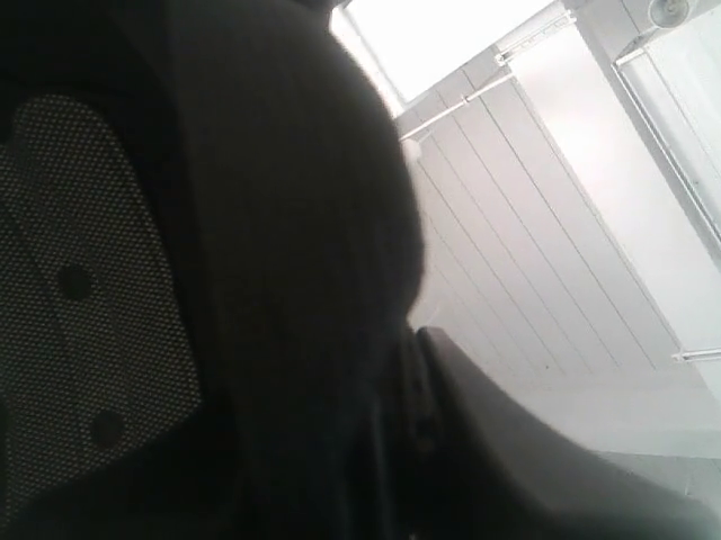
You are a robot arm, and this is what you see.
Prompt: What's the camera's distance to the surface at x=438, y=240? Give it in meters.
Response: I'd say 5.93 metres.

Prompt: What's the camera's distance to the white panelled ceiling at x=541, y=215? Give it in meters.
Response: I'd say 4.83 metres.

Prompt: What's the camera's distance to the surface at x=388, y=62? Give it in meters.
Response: I'd say 2.98 metres.

